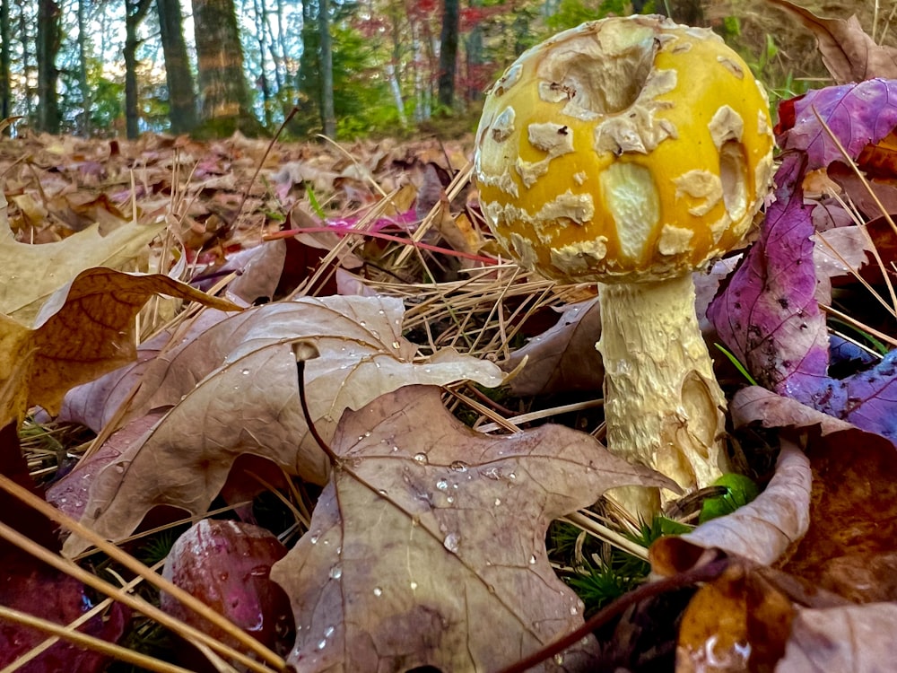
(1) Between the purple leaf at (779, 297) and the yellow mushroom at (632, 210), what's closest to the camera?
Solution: the yellow mushroom
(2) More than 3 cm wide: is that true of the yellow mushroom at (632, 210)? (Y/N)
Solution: Y
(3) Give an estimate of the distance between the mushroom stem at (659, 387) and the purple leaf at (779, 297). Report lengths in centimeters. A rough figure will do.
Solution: 3 cm
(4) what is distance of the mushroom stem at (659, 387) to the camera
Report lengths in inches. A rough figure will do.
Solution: 8 in
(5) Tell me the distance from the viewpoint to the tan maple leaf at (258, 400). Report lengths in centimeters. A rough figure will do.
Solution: 17 cm
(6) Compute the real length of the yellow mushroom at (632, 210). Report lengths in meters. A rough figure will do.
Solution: 0.09 m
